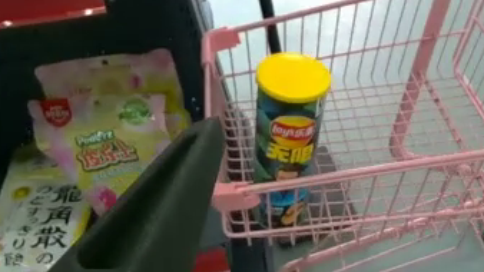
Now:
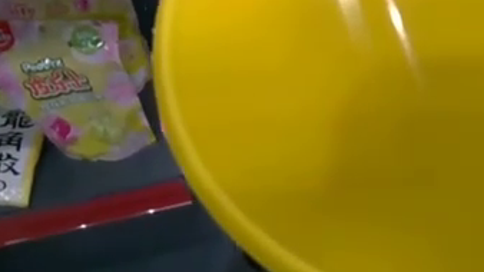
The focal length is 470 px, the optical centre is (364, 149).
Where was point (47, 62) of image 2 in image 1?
[100, 134]
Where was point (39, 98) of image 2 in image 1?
[89, 169]
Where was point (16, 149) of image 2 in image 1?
[65, 222]
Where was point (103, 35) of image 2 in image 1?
[151, 106]
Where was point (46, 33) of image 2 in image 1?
[100, 107]
